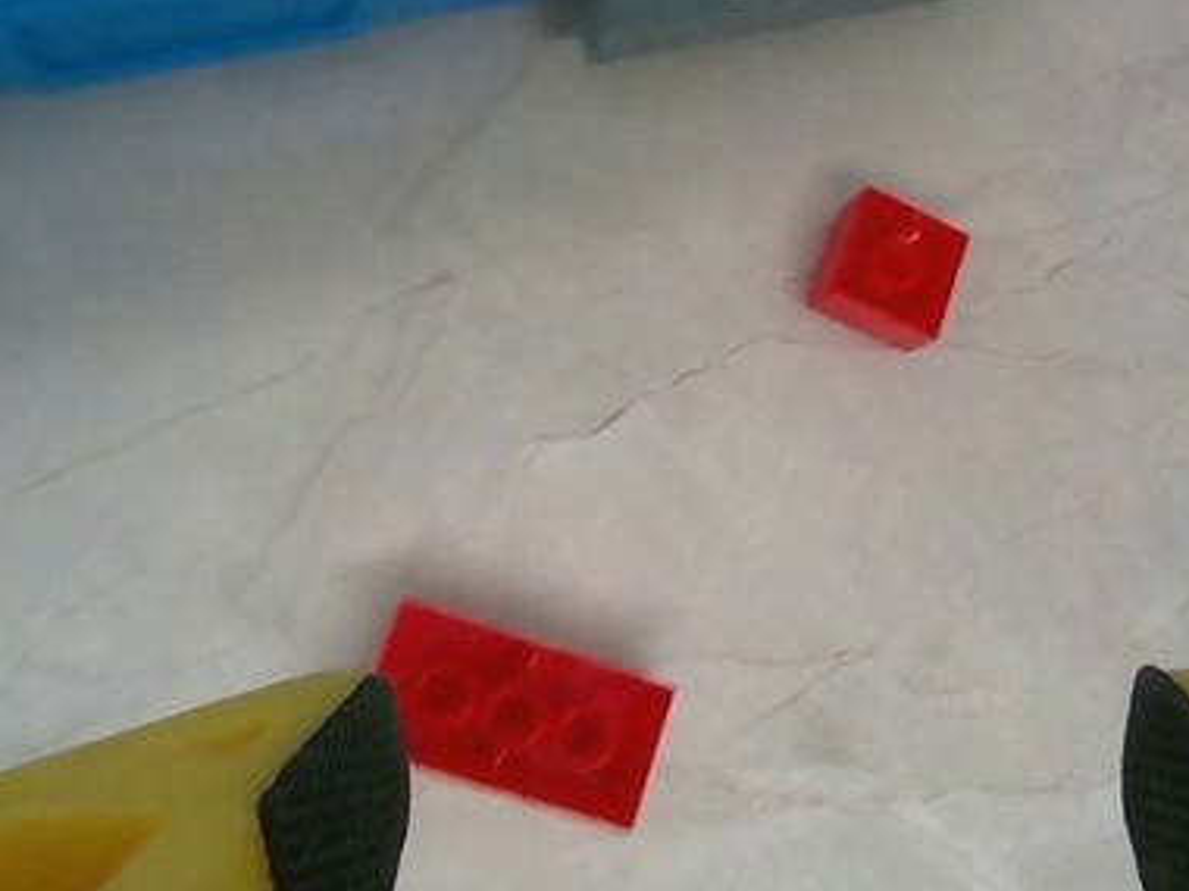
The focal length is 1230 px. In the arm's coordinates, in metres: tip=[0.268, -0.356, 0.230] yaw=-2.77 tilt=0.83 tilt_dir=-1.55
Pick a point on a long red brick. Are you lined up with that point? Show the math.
Long red brick: at (527, 708)
Where the gripper would land if lowered vertically: (454, 692)
Offset right in the image: about 0.016 m
Offset up in the image: about -0.004 m
Image right, in the arm's axes = (cos(yaw), sin(yaw)) = (cos(-2.77), sin(-2.77)) = (-0.932, -0.363)
Image up, in the arm's axes = (-sin(yaw), cos(yaw)) = (0.363, -0.932)
Move = offset right * image right + offset up * image up = 0.016 * (-0.932, -0.363) + (-0.004) * (0.363, -0.932) = (-0.016, -0.002) m
Goal = tip + move = (0.268, -0.356) + (-0.016, -0.002) = (0.252, -0.358) m
Length of the move = sqrt((-0.016)^2 + (-0.002)^2) = 0.016 m
Lined up (within 0.02 m)? 0.016 < 0.02, so yes
